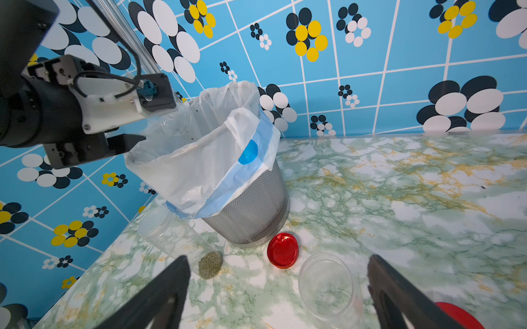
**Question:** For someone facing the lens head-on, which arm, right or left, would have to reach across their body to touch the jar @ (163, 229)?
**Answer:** Left.

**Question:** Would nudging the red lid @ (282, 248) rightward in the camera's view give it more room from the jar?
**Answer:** Yes.

